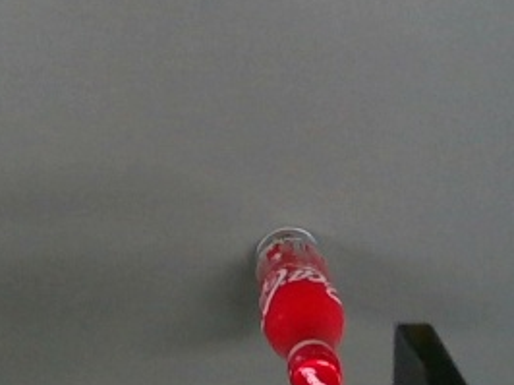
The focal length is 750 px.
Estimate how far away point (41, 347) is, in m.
0.58
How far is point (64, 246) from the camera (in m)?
0.57
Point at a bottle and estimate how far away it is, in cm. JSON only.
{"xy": [302, 308], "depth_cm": 43.7}
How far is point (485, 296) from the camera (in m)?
0.57
